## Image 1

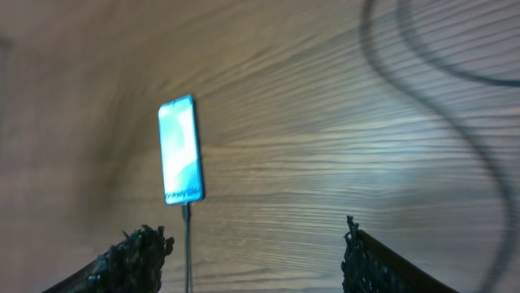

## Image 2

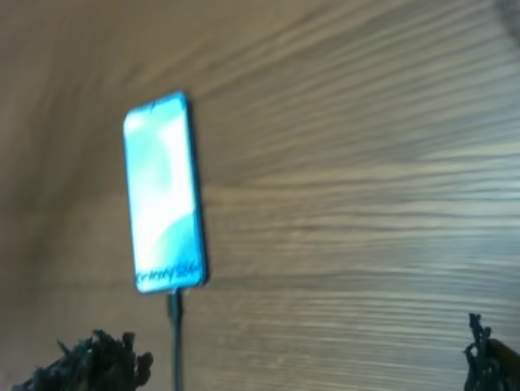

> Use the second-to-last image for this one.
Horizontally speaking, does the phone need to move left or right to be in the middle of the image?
right
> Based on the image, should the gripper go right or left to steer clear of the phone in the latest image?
right
